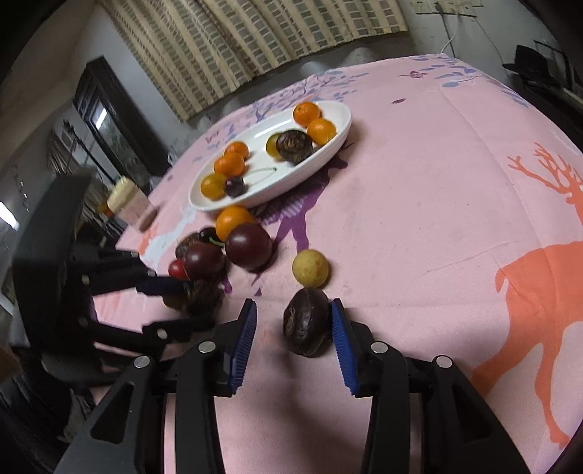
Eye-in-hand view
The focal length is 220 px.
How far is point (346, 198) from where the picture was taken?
19.1 centimeters
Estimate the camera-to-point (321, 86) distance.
47.2 centimeters
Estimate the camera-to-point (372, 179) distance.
19.0 centimeters
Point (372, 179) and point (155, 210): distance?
46.9 centimeters
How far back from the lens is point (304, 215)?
20.4 centimeters
